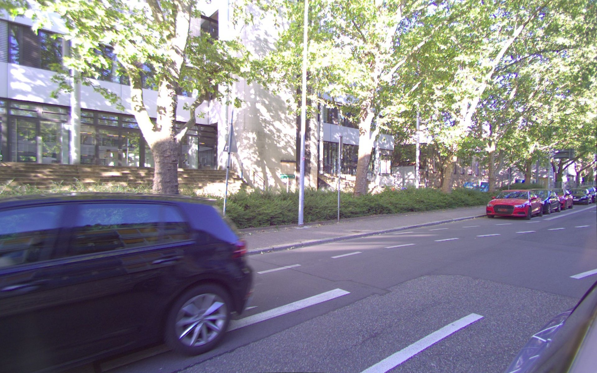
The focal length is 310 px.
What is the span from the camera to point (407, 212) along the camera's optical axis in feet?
49.8

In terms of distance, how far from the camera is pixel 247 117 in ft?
62.5

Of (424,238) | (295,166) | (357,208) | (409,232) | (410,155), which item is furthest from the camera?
(410,155)

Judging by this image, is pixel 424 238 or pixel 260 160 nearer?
pixel 424 238

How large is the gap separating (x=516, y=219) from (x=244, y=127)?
49.1ft

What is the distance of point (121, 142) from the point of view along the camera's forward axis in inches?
740

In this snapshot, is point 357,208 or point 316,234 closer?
point 316,234

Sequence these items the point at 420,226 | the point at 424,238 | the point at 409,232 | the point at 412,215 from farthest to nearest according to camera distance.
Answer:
the point at 412,215
the point at 420,226
the point at 409,232
the point at 424,238

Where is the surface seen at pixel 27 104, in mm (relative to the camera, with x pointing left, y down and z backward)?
(16898, -4784, -19508)

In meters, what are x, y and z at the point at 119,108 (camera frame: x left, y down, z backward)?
(6.11, -2.51, -10.76)

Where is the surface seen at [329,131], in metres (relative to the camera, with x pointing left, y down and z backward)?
(-3.45, -4.86, -30.10)

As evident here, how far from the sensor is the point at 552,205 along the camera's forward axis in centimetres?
1788

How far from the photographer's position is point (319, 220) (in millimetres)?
11299

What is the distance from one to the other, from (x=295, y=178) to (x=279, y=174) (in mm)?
1388

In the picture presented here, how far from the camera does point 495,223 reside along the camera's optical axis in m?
12.4

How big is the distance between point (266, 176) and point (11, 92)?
1361 centimetres

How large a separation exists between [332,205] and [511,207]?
915 cm

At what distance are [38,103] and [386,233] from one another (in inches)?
730

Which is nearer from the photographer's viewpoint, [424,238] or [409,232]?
[424,238]

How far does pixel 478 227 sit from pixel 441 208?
6394 millimetres

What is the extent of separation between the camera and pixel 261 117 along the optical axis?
19.3m

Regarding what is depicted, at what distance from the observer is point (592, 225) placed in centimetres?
1204

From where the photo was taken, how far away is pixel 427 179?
4787 cm
